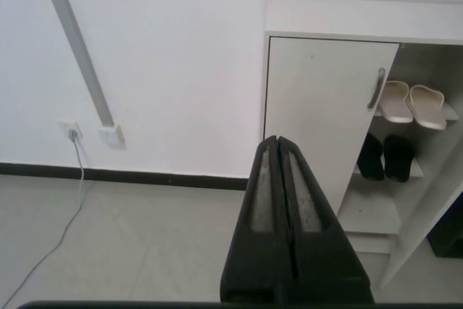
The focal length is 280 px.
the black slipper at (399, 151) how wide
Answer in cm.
8.4
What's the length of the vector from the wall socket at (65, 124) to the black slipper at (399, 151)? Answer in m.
1.191
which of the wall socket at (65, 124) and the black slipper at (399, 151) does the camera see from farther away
wall socket
